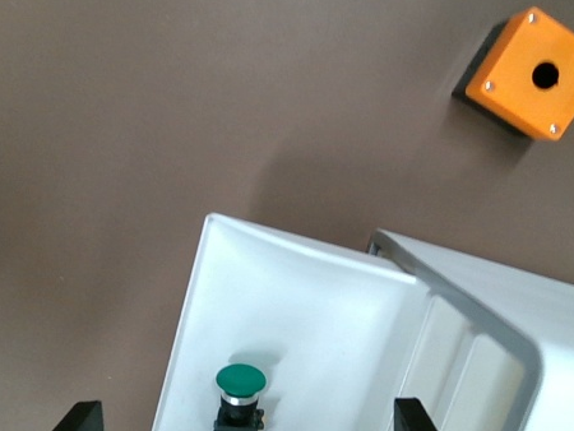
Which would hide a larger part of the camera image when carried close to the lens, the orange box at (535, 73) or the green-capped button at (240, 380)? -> the orange box
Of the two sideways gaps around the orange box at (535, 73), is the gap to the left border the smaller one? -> no
